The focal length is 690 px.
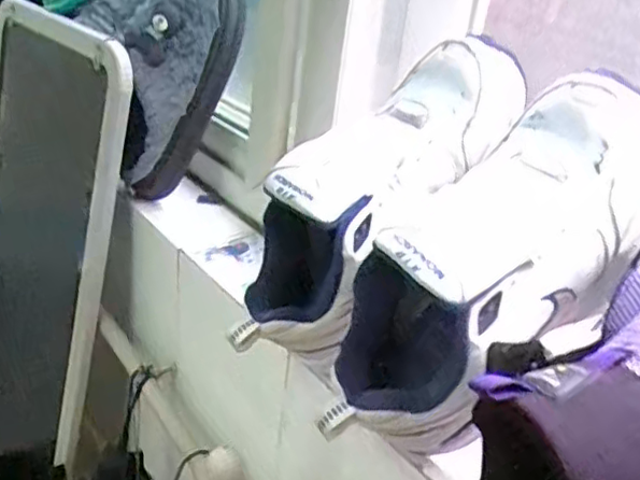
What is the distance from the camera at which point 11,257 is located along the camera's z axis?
4.350ft

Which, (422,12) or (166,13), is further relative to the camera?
(166,13)

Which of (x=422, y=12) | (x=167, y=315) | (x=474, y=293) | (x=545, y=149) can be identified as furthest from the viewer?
(x=167, y=315)

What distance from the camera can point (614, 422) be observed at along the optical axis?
310mm

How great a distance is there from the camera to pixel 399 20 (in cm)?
61.1

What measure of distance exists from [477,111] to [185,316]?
16.86 inches

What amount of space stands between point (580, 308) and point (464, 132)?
137 mm

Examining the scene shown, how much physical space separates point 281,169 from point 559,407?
23.8 centimetres

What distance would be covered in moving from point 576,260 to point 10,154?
92.2 centimetres

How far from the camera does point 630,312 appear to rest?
36.7 centimetres

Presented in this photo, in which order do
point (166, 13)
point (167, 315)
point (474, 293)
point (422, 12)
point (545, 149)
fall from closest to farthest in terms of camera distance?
point (474, 293) < point (545, 149) < point (422, 12) < point (166, 13) < point (167, 315)

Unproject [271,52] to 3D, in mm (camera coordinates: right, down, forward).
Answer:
(-47, -180, 658)

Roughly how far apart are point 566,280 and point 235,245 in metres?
0.386

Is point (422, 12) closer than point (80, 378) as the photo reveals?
Yes

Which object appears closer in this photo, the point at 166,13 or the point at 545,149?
the point at 545,149

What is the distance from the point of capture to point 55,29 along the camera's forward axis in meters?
0.759

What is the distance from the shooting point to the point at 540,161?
0.421m

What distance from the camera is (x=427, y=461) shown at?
0.488 metres

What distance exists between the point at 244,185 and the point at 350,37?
0.246m

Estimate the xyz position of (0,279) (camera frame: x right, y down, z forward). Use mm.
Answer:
(-643, 79, 1357)

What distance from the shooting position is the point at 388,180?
454mm

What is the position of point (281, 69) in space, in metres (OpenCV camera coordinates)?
(-0.038, -0.164, 0.663)

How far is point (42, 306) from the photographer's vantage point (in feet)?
4.825
